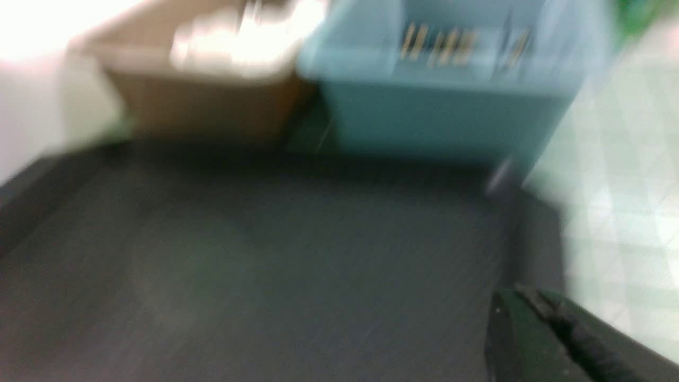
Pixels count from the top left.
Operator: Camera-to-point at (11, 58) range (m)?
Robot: From the look of it, the point at (11, 58) is 0.389m from the camera.
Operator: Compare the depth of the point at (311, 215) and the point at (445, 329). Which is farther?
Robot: Of the point at (311, 215) and the point at (445, 329), the more remote from the camera is the point at (311, 215).
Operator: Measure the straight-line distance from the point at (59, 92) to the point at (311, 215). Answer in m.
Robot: The segment joining the point at (59, 92) and the point at (311, 215) has a length of 0.267m.
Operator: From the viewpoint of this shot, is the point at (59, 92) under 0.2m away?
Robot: no
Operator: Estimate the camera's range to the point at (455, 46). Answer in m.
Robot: The camera is separated from the point at (455, 46) by 0.578m.
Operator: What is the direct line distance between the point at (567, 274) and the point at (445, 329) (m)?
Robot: The segment joining the point at (567, 274) and the point at (445, 329) has a length of 0.082m.
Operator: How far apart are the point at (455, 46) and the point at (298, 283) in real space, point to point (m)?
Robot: Measured point to point, the point at (455, 46) and the point at (298, 283) are 0.389m apart.
